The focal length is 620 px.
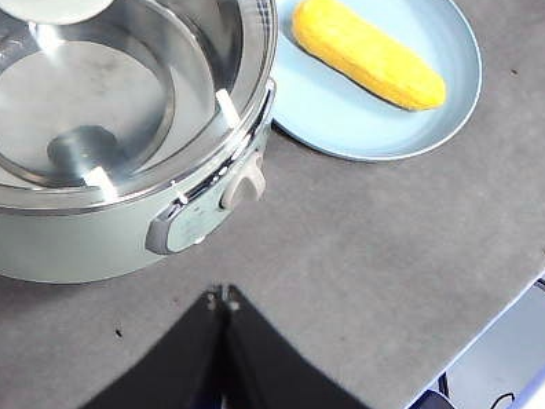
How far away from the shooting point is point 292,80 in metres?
0.50

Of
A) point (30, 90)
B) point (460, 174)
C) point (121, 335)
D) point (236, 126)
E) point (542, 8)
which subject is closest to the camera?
point (236, 126)

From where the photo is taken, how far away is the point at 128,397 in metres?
0.09

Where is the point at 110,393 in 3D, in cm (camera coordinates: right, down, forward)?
(-2.3, 2.6, 8.7)

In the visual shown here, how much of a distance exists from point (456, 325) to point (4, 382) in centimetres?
29.9

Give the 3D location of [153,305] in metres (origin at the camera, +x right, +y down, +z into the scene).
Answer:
(-0.079, 0.067, 0.413)

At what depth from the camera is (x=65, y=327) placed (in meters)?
0.40

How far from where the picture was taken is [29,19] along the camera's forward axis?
0.949ft

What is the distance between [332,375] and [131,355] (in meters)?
0.13

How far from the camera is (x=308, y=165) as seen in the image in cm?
47.4

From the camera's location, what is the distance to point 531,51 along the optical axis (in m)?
0.56

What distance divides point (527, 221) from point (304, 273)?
7.05 inches

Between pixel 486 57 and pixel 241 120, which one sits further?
pixel 486 57

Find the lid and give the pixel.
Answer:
(40,42)

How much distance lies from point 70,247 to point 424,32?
358 millimetres

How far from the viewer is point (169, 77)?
0.45 metres

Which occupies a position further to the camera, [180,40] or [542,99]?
[542,99]

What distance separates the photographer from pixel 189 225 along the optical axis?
0.35 meters
